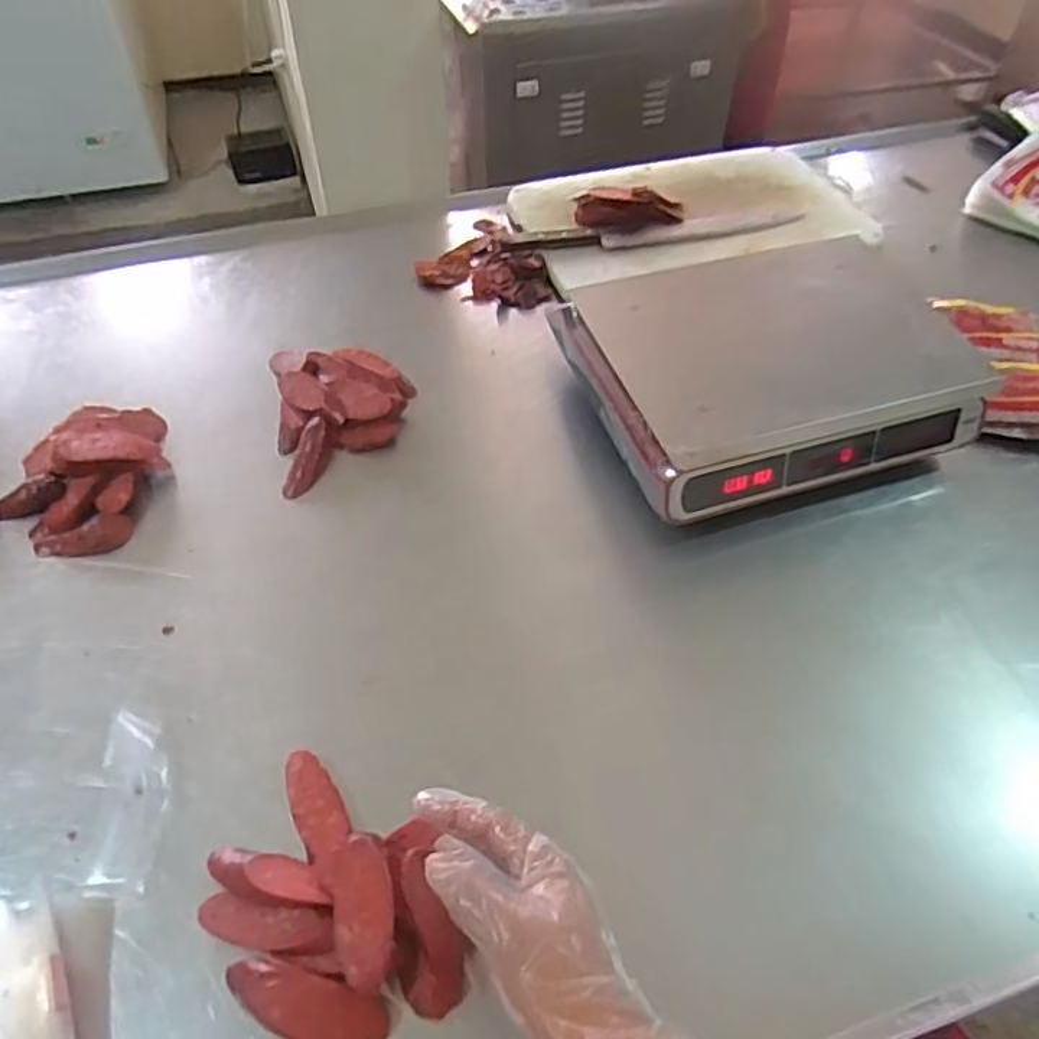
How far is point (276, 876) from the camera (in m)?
0.548
